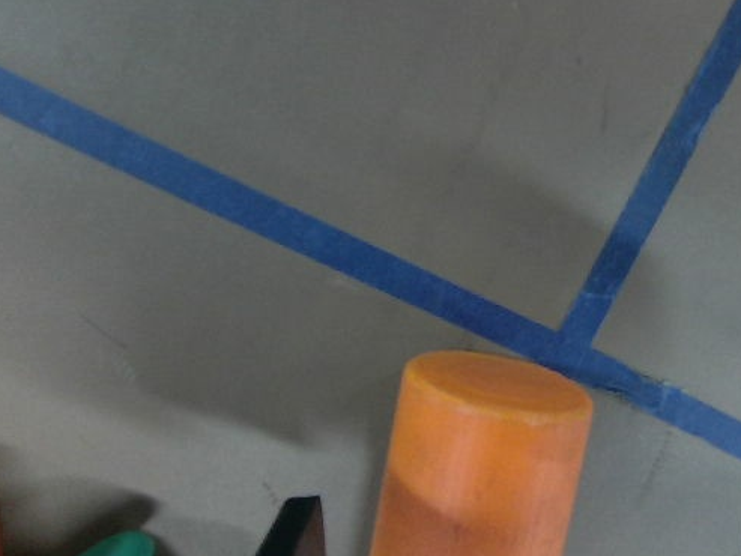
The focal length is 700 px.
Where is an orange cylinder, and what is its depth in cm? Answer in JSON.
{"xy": [490, 433], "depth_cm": 14.8}
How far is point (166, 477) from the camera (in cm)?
18.3
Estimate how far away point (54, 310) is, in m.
0.173
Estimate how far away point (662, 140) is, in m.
0.186
